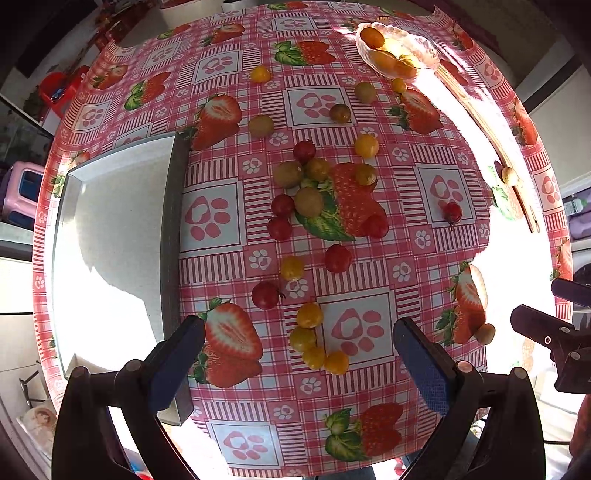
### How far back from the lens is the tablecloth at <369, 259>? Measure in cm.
17.9 centimetres

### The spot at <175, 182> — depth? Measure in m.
0.175 metres

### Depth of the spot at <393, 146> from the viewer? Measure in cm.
19.5 centimetres

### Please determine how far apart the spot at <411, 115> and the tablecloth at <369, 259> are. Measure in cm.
17.8 centimetres

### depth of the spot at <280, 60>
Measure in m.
0.216 metres

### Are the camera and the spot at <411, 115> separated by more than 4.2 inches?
yes

